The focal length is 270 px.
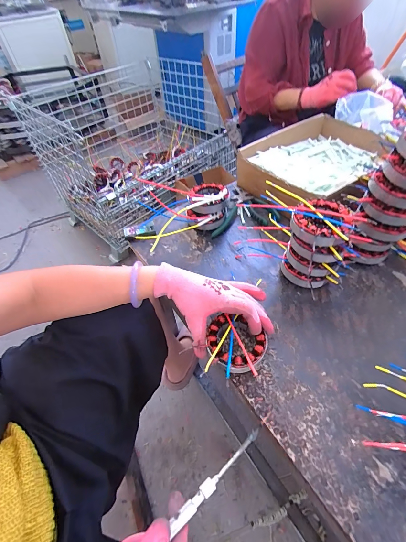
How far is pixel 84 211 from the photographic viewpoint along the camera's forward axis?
133.2cm

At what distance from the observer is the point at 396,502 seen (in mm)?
287

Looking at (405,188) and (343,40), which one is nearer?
(405,188)

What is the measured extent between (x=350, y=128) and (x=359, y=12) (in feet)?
2.00

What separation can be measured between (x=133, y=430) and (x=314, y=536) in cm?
43.5

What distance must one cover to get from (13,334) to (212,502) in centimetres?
66.2

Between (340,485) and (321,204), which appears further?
(321,204)

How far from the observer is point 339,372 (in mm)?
379

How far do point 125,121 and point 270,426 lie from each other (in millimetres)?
1825

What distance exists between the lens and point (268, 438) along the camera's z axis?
2.606ft

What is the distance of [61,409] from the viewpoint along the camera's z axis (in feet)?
1.28

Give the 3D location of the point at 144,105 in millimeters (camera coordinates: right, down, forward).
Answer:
(-355, -992, 1614)

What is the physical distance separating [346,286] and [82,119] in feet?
5.35

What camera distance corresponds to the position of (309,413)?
34.5 centimetres

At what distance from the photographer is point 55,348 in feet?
1.33

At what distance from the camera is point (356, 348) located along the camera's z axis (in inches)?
15.77

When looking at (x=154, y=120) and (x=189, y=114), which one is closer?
(x=189, y=114)

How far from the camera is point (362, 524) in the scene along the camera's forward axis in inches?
10.88

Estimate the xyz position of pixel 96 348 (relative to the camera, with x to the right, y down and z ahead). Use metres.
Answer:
(-0.165, 0.121, 0.417)

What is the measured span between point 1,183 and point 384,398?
7.890ft

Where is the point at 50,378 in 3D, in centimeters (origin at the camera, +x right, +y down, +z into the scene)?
(-22.1, 15.6, 39.0)

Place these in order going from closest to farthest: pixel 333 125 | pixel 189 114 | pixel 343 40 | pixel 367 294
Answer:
pixel 367 294
pixel 333 125
pixel 343 40
pixel 189 114

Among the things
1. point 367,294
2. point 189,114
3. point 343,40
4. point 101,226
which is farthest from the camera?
point 189,114
